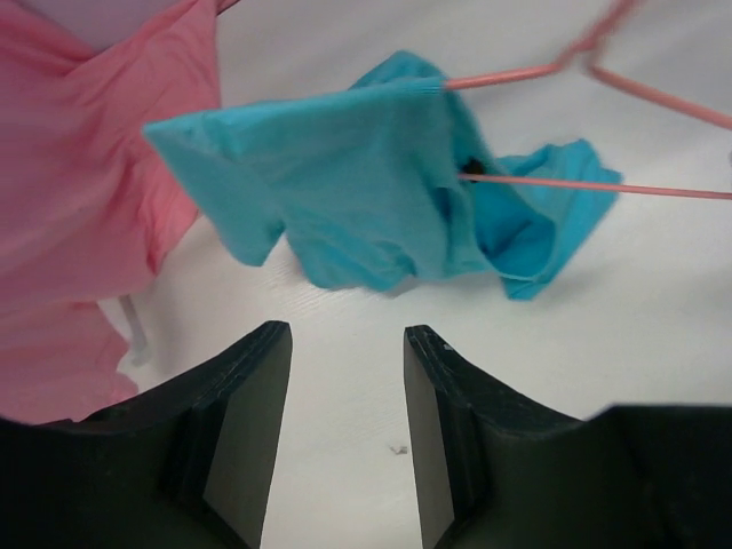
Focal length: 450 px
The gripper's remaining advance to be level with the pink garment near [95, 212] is 26.9 centimetres.
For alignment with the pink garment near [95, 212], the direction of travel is left.
